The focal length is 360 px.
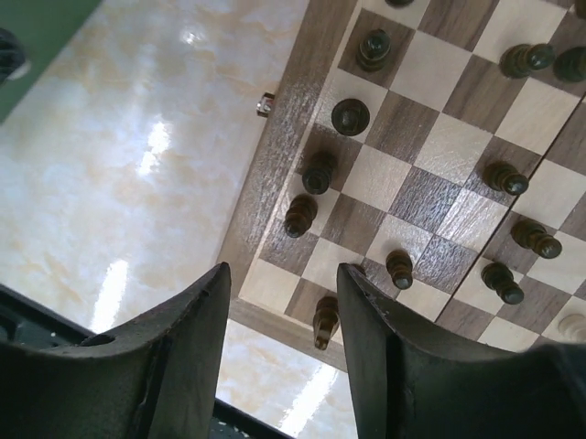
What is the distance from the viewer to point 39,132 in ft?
0.852

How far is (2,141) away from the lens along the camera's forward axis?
267 mm

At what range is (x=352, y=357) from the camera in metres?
0.115

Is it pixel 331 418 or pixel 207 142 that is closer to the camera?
pixel 207 142

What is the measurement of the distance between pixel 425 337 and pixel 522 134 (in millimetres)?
158

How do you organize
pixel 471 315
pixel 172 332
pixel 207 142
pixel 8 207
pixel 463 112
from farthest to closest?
pixel 8 207 > pixel 207 142 > pixel 471 315 > pixel 463 112 > pixel 172 332

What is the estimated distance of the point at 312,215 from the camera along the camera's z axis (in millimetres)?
206

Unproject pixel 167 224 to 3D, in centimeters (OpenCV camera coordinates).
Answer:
(-9.3, 0.2, 26.5)

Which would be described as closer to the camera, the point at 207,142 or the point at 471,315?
the point at 471,315

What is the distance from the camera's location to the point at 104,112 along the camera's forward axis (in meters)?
0.246

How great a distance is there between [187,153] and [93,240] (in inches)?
4.36

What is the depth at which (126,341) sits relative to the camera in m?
0.072

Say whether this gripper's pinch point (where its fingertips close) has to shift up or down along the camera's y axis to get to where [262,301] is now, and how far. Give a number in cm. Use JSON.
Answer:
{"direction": "down", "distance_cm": 3.3}

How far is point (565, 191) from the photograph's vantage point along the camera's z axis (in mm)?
189

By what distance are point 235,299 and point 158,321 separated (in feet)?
0.535

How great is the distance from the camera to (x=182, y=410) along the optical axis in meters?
0.081

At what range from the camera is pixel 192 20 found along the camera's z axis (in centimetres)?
21.8

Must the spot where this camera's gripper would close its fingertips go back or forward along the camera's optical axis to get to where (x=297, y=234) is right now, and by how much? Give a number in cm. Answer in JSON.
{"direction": "forward", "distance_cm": 3.1}

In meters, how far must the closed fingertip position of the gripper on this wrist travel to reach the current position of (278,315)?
0.104

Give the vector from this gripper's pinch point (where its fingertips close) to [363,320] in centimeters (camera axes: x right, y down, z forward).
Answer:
(2.3, 0.7, -5.0)

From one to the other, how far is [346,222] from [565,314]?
140mm

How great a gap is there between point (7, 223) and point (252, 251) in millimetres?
216

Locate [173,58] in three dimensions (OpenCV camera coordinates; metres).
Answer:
(-0.076, -0.105, 0.227)

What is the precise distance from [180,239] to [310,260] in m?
0.103

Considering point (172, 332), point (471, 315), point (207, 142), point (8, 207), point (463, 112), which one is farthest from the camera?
point (8, 207)

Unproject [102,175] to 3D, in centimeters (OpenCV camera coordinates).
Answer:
(-14.0, -3.5, 26.2)

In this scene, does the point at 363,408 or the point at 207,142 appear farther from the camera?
the point at 207,142
